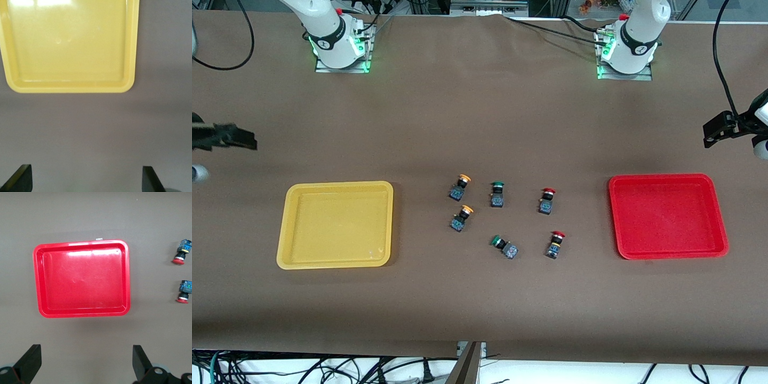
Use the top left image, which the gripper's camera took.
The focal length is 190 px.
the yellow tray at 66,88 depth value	50.6 cm
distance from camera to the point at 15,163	62.0 cm
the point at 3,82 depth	52.7 cm
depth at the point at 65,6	45.8 cm
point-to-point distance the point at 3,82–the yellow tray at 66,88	17.9 cm
